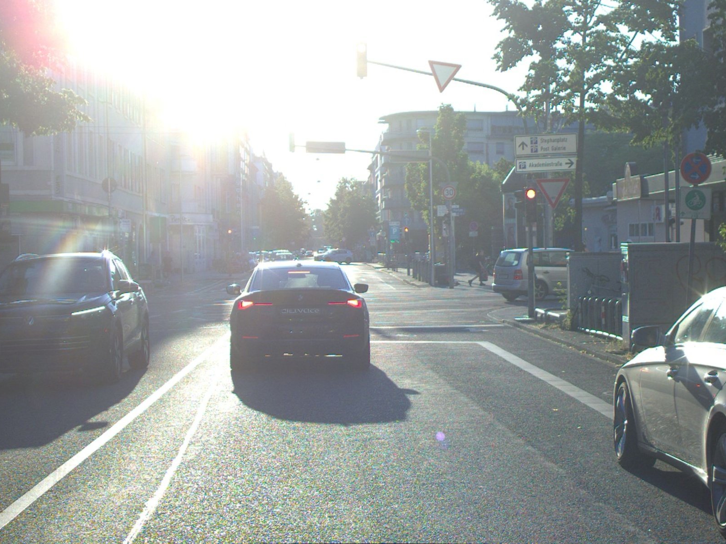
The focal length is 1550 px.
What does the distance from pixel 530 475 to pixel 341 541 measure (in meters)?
3.08

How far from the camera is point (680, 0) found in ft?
106

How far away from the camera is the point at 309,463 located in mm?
11341

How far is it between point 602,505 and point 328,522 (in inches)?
78.0

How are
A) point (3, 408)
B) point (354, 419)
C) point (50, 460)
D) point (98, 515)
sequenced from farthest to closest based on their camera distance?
point (3, 408) → point (354, 419) → point (50, 460) → point (98, 515)

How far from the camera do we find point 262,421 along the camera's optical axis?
14.1 m

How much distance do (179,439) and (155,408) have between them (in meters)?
2.82

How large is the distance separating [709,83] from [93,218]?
150ft

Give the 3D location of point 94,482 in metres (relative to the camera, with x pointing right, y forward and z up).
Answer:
(-1.80, 10.44, -1.40)

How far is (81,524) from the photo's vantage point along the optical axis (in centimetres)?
863

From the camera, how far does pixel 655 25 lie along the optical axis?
102 ft

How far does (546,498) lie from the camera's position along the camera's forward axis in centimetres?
976

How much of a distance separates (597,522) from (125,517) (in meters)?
2.73

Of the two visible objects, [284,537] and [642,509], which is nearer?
[284,537]

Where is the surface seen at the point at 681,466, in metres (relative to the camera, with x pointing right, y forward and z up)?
(2.10, 10.29, -1.28)

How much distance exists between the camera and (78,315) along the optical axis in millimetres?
18562

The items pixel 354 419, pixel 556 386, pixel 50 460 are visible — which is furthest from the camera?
pixel 556 386

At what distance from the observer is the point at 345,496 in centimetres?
975

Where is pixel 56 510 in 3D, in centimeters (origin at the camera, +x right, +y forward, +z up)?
(-183, 926, -141)

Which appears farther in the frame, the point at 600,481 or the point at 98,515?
the point at 600,481

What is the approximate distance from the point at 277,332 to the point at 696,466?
1060 cm

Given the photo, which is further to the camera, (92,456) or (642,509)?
(92,456)

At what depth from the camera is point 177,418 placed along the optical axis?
48.2ft
